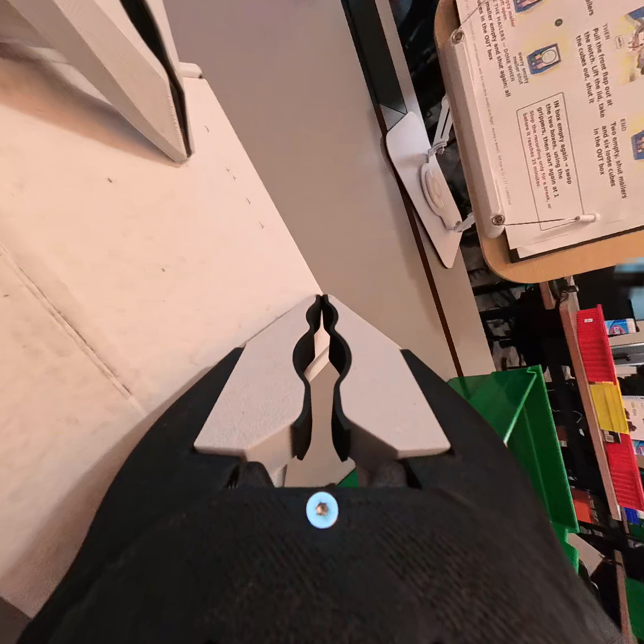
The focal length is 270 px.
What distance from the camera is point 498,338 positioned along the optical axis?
2.23m

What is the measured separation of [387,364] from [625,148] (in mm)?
372

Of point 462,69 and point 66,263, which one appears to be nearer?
point 66,263

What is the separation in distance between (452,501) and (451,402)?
0.03 meters

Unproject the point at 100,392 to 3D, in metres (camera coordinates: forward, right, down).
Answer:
(0.087, -0.071, 0.023)

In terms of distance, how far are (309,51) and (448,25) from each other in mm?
156

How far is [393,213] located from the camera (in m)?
0.35

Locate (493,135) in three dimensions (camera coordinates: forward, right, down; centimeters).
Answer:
(28.7, 18.2, -19.8)

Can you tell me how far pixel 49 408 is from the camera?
8.0cm

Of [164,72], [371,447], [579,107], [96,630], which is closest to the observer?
[96,630]

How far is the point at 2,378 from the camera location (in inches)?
2.94

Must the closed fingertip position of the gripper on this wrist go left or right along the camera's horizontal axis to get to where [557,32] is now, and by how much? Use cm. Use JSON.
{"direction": "right", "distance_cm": 23.1}

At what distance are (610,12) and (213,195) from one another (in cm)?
41.6

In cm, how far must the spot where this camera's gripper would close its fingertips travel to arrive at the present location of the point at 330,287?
9.4

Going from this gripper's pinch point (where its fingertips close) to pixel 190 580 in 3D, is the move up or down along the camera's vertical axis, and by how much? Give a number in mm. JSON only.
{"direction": "down", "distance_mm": 54}

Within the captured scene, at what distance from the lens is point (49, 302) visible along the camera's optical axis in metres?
0.08

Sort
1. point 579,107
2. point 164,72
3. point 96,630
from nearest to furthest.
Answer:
point 96,630
point 164,72
point 579,107

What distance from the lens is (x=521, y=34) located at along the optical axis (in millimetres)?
272

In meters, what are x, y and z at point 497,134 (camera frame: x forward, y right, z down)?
(0.287, 0.186, -0.199)

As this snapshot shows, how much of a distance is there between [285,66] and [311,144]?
7.0 centimetres

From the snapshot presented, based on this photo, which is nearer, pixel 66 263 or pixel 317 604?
pixel 317 604

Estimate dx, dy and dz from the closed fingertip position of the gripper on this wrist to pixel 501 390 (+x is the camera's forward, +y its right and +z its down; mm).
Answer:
(134, 190, 87)

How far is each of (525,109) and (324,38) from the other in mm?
229

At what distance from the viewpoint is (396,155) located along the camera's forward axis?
1.219 ft

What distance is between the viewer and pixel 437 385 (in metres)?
0.08

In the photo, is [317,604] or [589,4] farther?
[589,4]

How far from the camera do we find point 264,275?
0.13 meters
